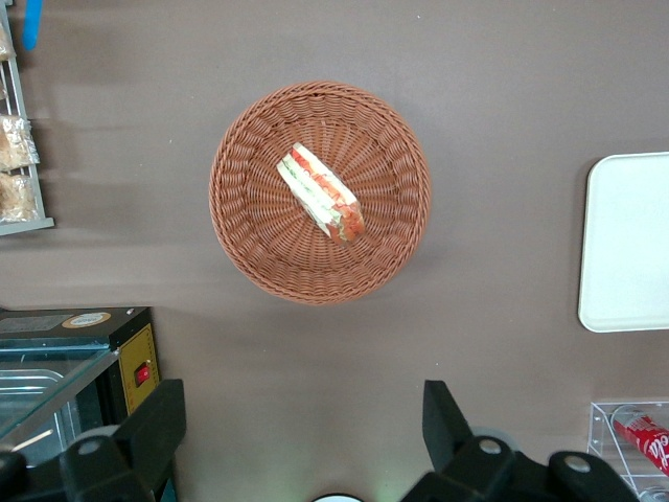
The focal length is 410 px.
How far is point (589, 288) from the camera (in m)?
0.609
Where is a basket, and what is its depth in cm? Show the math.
Pixel: (241, 242)
Edge pixels: (209, 192), (431, 192)
Size in pixels = 431 - 209 = 222 px
Physical size ≈ 29.2 cm
Distance from the camera = focal length * physical size / size in pixels = 410 * 29.2 / 222 = 53.9 cm
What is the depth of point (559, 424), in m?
0.661
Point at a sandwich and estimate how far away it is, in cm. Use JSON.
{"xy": [322, 192], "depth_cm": 47.9}
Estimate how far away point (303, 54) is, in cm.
54.9
